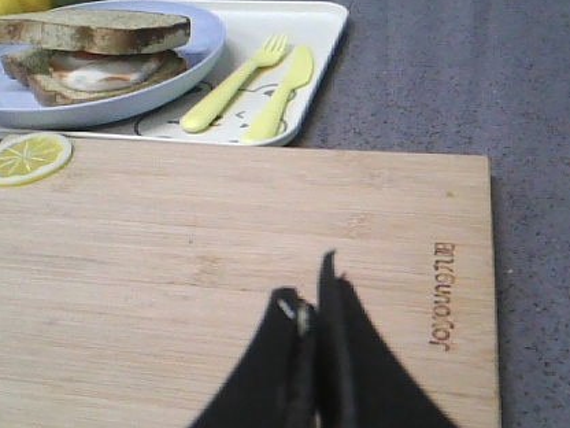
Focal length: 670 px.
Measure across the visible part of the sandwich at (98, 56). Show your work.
Actual size ≈ 15.2 cm
Edges: (2, 56), (181, 56)
Apparent size = 181 − 2 = 179 px
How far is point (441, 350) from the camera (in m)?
0.29
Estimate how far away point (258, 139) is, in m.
0.46
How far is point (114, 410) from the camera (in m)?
0.28
